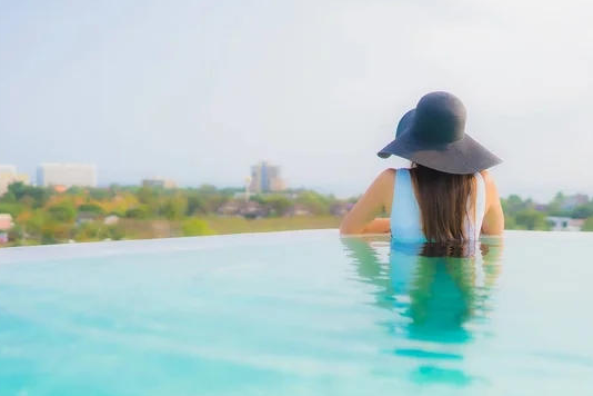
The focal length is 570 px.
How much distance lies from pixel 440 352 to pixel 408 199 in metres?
1.26

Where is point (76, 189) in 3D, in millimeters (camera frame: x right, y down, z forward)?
(-21092, -796, 54345)

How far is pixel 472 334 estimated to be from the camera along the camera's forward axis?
56.6 inches

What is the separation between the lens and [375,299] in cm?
179

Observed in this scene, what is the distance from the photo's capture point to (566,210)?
115 ft

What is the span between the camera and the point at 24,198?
1975 inches

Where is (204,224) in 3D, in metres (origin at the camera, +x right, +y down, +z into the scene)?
(-8.35, 2.38, 51.89)

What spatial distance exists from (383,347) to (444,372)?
0.18m

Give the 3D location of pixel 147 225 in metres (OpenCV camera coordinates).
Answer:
(-13.78, 2.51, 52.49)

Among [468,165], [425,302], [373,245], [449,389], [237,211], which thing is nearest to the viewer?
[449,389]

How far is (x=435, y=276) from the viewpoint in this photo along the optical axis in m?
2.09

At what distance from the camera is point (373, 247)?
292 centimetres

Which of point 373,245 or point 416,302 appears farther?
point 373,245

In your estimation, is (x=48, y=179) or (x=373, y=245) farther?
(x=48, y=179)

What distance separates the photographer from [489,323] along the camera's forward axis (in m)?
1.54

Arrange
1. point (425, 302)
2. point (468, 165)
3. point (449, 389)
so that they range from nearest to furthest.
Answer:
point (449, 389) < point (425, 302) < point (468, 165)

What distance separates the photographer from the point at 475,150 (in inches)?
97.4

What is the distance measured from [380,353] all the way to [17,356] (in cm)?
84

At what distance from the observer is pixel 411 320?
61.2 inches

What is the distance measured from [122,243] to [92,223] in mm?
48876

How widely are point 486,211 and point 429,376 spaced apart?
5.98 feet

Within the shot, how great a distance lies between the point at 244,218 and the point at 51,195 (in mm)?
19161

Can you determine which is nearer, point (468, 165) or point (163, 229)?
point (468, 165)
